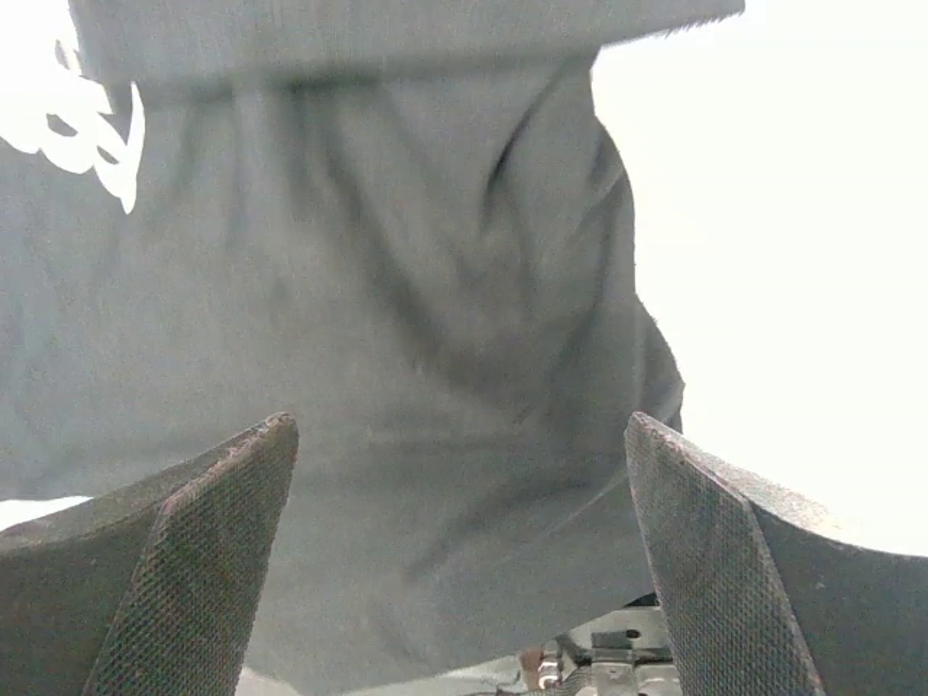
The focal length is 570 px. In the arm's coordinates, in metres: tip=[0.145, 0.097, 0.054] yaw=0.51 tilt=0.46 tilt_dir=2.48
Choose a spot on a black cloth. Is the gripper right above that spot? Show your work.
Black cloth: at (437, 406)
Where the gripper would land: (484, 360)
Gap right in the picture: about -0.017 m
Gap up in the picture: about -0.022 m
Picture right, in the arm's axes = (cos(yaw), sin(yaw)) = (cos(0.51), sin(0.51)) = (0.873, 0.488)
Picture up, in the arm's axes = (-sin(yaw), cos(yaw)) = (-0.488, 0.873)
Move = gap right * picture right + gap up * picture up = -0.017 * (0.873, 0.488) + (-0.022) * (-0.488, 0.873) = (-0.004, -0.028) m
Target = tip + move = (0.145, 0.097) + (-0.004, -0.028) = (0.141, 0.069) m
Distance to move = sqrt((-0.004)^2 + (-0.028)^2) = 0.028 m
Lined up (within 0.02 m)? 0.028 >= 0.02, so no
